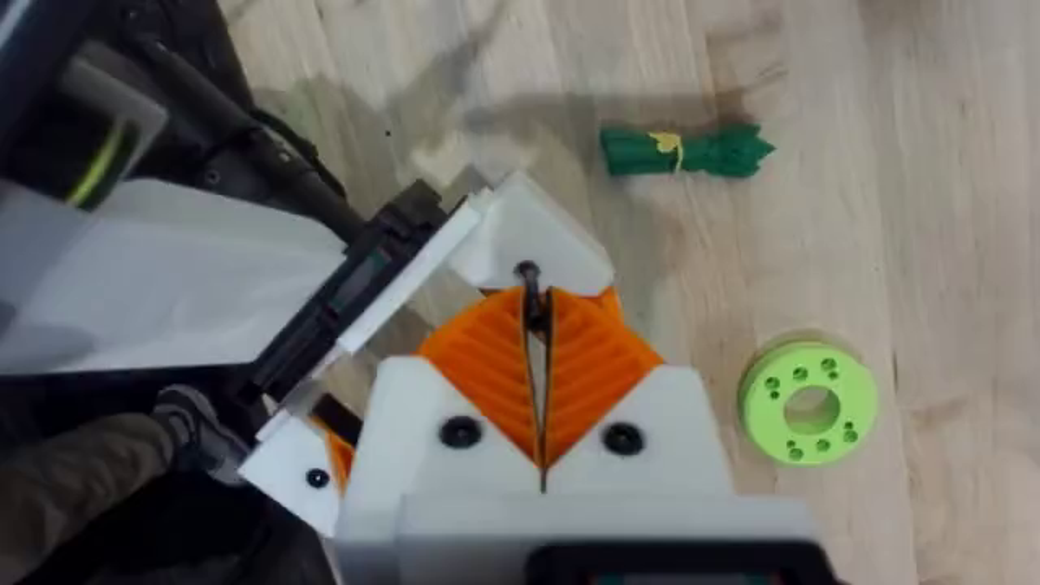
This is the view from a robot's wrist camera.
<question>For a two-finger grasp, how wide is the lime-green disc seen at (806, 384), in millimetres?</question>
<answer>91 millimetres</answer>
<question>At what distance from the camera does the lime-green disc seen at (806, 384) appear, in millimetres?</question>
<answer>400 millimetres</answer>
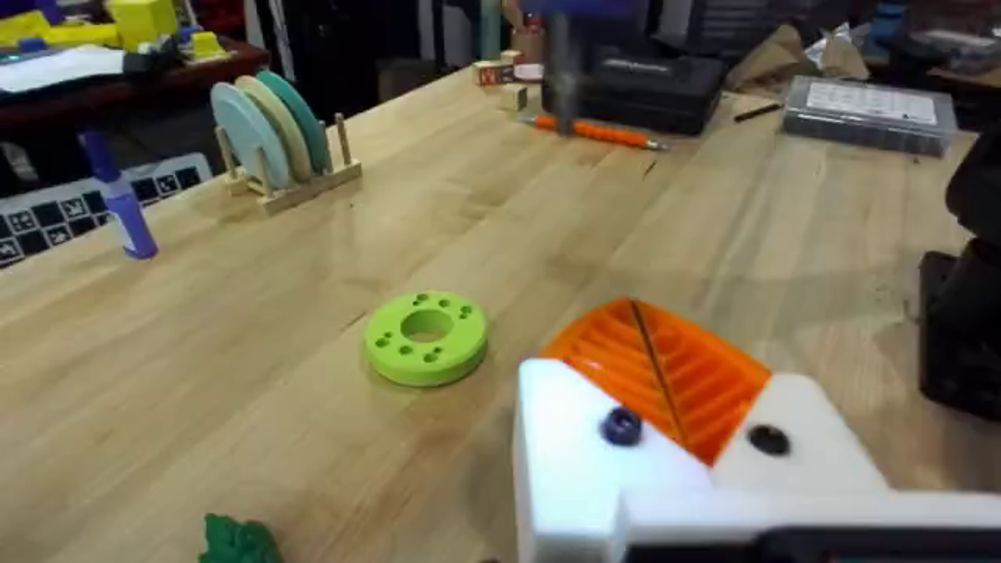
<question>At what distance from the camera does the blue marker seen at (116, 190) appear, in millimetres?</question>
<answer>489 millimetres</answer>
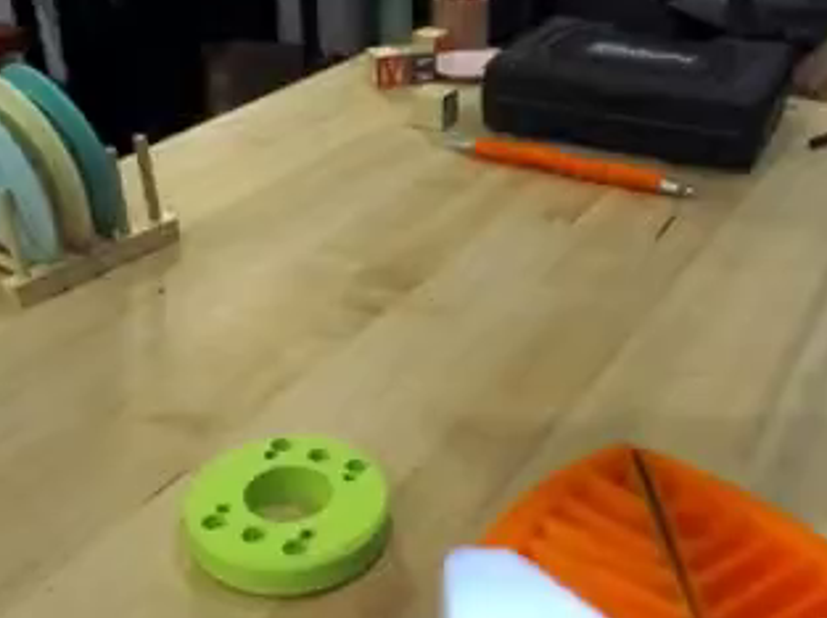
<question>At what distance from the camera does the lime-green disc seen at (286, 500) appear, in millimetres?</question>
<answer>435 millimetres</answer>
